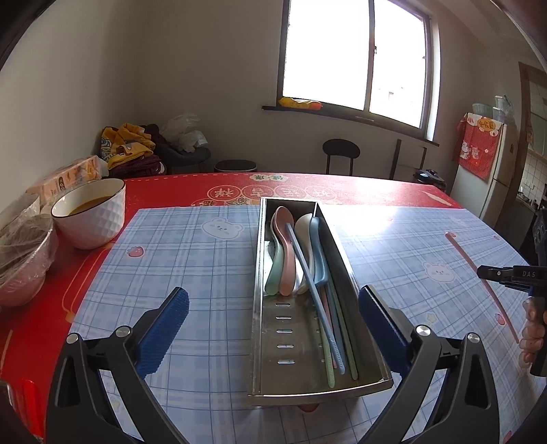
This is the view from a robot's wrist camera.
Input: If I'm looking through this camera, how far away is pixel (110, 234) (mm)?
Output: 255 mm
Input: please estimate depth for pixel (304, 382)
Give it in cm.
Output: 13.3 cm
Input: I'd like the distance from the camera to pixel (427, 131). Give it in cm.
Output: 137.5 cm
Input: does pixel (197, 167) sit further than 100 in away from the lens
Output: no
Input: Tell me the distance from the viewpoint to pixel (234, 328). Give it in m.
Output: 0.176 m
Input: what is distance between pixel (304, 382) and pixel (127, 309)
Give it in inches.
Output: 7.4 in
